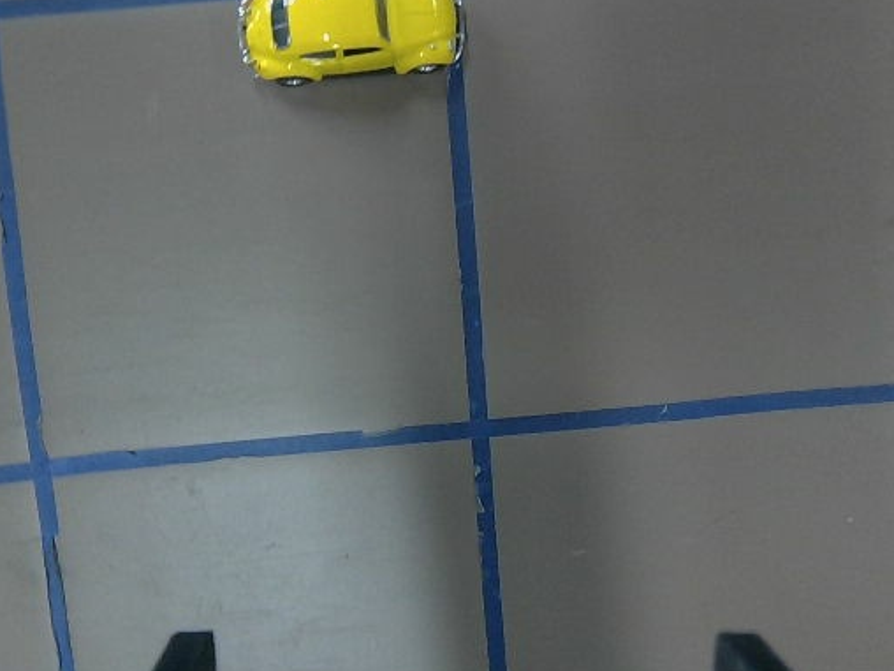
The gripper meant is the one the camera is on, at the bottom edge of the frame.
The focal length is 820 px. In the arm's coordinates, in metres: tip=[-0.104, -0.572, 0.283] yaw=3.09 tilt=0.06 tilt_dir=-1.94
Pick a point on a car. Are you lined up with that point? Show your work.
Car: pixel (329, 25)
Going straight down, the gripper lands at: (412, 434)
Gap right in the picture ≈ -0.038 m
Gap up in the picture ≈ 0.205 m
Picture right, in the arm's axes = (cos(yaw), sin(yaw)) = (cos(3.09), sin(3.09)) = (-0.999, 0.052)
Picture up, in the arm's axes = (-sin(yaw), cos(yaw)) = (-0.052, -0.999)
Move = gap right * picture right + gap up * picture up = -0.038 * (-0.999, 0.052) + 0.205 * (-0.052, -0.999) = (0.027, -0.207) m
Goal = tip + move = (-0.104, -0.572) + (0.027, -0.207) = (-0.077, -0.779) m
Length of the move = sqrt(0.027^2 + (-0.207)^2) = 0.209 m
Lined up (within 0.02 m)? 0.209 >= 0.02, so no
